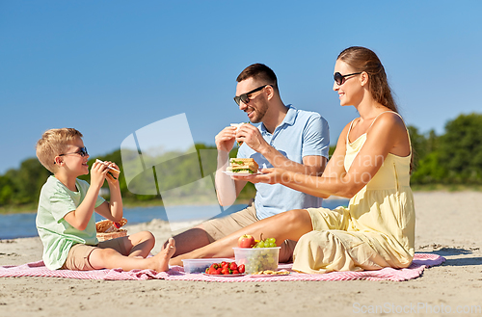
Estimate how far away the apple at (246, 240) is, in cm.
409.4
